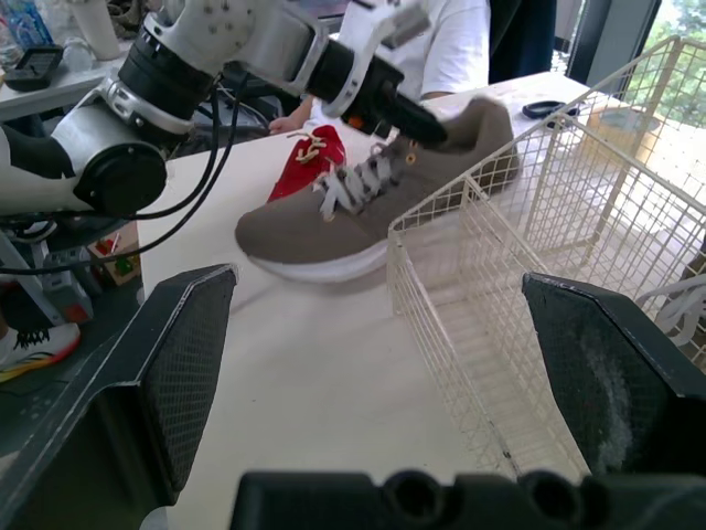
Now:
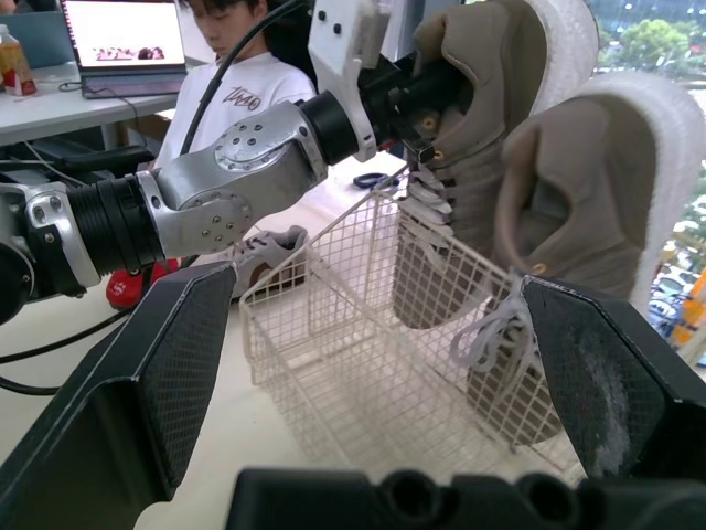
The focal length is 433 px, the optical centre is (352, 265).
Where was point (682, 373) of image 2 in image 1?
on the gripper
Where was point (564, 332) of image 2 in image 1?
on the gripper
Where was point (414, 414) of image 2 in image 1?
hidden
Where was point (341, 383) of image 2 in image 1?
[486, 327]
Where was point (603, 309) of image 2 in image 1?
on the gripper
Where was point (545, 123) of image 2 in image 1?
out of view
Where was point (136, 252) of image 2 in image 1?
moved
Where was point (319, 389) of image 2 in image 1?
[461, 329]
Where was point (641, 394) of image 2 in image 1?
on the gripper
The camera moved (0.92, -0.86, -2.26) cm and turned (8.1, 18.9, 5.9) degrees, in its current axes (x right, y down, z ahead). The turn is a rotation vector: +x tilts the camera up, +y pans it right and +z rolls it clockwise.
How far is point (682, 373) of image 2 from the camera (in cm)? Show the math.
In image 1: it moves with the camera, so can't triangulate
Estimated depth ≈ 6.2 cm
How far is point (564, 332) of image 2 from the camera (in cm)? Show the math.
In image 1: it moves with the camera, so can't triangulate
Estimated depth ≈ 8.4 cm
